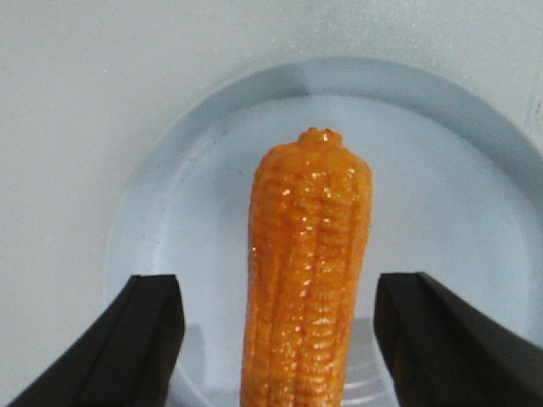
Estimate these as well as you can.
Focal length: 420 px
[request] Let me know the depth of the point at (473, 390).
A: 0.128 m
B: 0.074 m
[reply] B
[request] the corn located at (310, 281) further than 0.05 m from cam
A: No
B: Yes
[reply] B
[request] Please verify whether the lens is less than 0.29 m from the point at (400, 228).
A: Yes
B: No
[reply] A
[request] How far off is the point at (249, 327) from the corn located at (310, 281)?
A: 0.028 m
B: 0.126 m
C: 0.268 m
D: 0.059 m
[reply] A
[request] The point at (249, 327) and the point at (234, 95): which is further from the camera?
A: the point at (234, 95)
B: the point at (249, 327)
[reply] A
